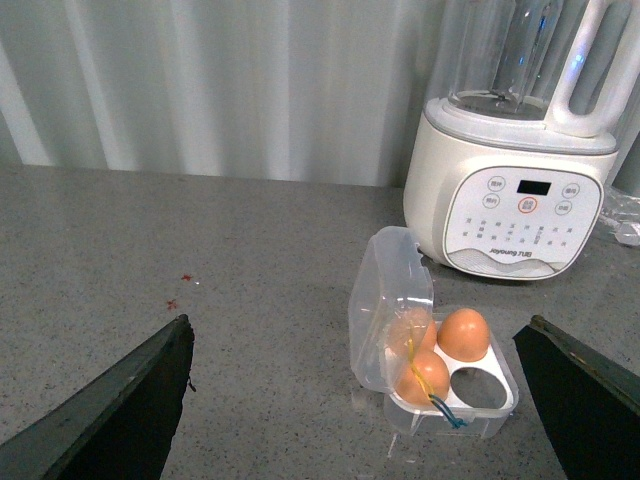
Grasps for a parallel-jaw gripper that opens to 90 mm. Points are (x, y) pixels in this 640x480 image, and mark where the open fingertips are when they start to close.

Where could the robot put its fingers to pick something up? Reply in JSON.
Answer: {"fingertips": [[349, 262], [442, 325]]}

